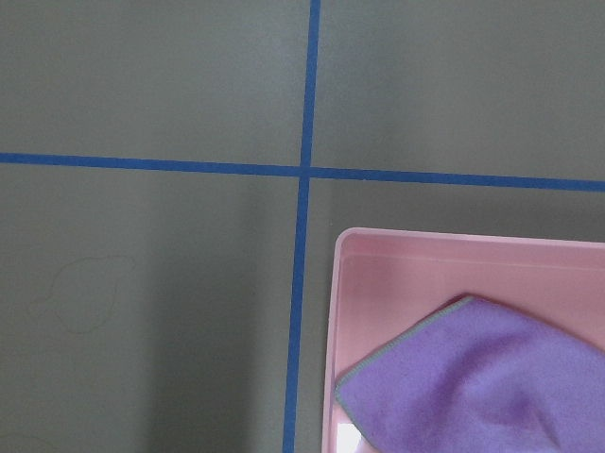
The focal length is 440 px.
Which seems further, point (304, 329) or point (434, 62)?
point (434, 62)

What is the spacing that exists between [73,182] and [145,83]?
11.9 cm

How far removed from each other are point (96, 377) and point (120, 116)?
0.810 feet

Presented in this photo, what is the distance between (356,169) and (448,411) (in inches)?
8.87

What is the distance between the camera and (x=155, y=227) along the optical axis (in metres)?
0.413

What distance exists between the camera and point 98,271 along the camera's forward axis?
0.409 m

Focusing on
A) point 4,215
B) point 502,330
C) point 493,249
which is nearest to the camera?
point 493,249

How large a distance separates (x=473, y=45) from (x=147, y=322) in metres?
0.410

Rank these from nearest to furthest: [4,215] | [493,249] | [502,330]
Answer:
[493,249]
[502,330]
[4,215]

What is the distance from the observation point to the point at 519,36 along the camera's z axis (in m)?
0.431

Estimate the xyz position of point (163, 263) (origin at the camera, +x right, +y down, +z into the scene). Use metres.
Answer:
(-0.131, 0.036, 0.408)

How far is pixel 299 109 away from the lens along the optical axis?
42.5cm

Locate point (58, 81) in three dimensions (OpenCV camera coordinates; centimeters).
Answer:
(-24.5, -14.3, 43.5)

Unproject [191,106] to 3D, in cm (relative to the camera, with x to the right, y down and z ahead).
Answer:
(-11.0, -11.7, 42.8)

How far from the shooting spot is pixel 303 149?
1.378ft

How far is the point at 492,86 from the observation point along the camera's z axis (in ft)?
1.392

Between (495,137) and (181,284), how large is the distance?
32.8cm

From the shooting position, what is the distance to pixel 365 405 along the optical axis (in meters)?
0.381

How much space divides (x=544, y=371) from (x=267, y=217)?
27.9 cm

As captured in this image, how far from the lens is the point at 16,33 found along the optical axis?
1.453 ft

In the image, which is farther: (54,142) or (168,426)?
(54,142)

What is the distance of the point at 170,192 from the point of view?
417 mm
